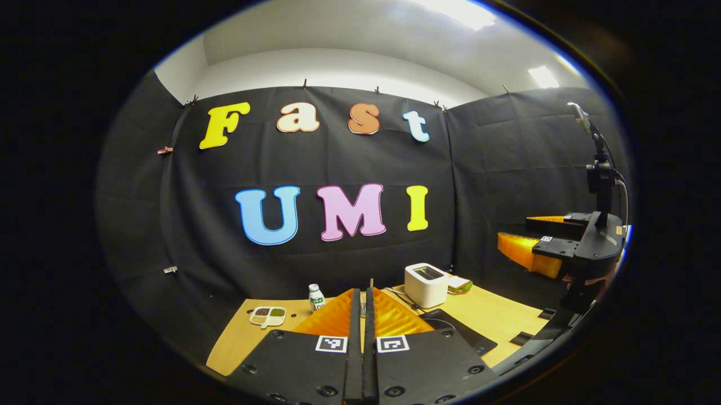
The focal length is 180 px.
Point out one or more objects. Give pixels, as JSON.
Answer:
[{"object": "table", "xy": [236, 342]}]

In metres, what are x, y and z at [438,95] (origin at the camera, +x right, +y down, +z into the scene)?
(0.707, -1.132, 1.222)

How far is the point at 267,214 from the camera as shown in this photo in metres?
0.79

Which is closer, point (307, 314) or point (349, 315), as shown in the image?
point (349, 315)

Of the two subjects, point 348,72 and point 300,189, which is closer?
point 300,189

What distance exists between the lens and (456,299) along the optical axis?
591 millimetres

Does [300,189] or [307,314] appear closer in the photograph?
[307,314]

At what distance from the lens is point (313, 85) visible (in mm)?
918

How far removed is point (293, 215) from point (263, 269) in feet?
1.17

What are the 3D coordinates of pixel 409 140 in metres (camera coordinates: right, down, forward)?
(0.306, -0.466, 1.022)

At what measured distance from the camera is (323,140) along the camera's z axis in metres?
0.88

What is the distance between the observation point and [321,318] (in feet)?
0.28

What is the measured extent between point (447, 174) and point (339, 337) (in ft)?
4.05

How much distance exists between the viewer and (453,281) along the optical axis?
676mm

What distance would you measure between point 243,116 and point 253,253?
2.790 ft

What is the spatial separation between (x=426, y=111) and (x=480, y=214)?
0.90 meters

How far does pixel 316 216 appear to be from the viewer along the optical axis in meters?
0.86

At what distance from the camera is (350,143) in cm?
92.0
